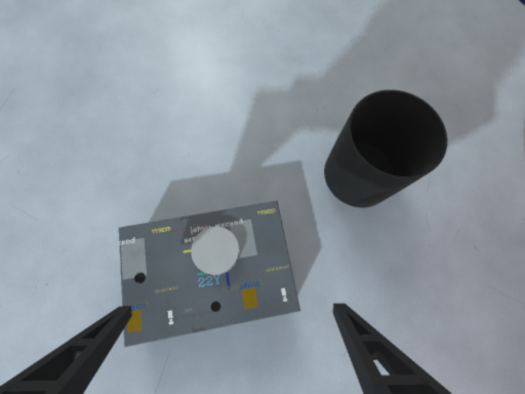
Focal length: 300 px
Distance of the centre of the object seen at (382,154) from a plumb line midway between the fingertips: 11 cm
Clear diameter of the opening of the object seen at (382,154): 5 cm
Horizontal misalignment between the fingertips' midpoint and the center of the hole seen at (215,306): 1 cm
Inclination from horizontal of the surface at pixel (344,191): 88°
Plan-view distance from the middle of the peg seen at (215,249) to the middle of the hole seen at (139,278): 4 cm
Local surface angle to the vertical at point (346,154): 1°
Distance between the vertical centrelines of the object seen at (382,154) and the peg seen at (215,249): 10 cm
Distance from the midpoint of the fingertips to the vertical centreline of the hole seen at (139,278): 5 cm
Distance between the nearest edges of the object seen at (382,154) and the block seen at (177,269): 4 cm
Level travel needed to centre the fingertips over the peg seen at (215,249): 3 cm
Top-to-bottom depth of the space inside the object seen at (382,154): 5 cm
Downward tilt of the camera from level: 73°
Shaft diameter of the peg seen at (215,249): 2 cm
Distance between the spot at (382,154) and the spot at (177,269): 15 cm
